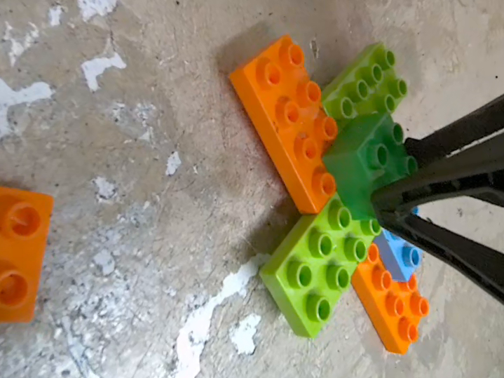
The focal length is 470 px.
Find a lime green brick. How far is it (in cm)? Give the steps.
Pixel: (310, 266)
Edges: (283, 313), (349, 210)
Size in the image = √((349 − 283)² + (313 − 210)²) = 122 px
True size ≈ 5.0 cm
Depth = focal length × true size ÷ size in the image = 470 × 5.0 ÷ 122 = 19.3 cm
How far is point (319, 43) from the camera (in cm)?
23.8
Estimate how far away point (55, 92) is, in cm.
14.6
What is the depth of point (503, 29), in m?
0.427
